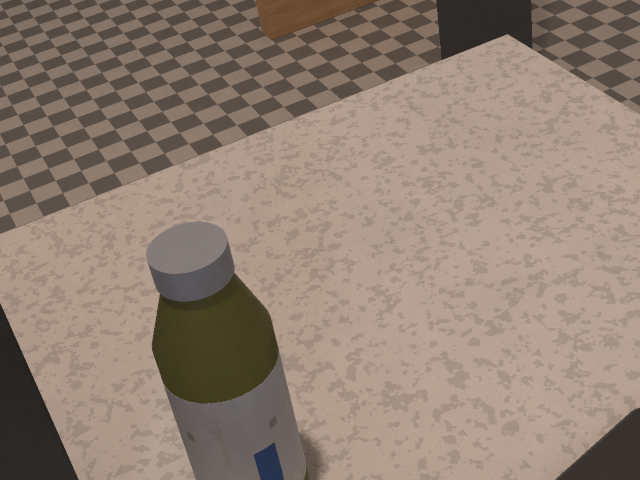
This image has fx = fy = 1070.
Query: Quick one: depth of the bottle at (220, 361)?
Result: 39.2 centimetres
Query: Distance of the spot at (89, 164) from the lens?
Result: 213.6 centimetres
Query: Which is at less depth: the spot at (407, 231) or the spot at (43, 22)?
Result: the spot at (407, 231)
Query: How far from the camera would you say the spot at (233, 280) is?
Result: 39.4 centimetres
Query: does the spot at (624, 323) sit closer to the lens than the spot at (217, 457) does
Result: nope
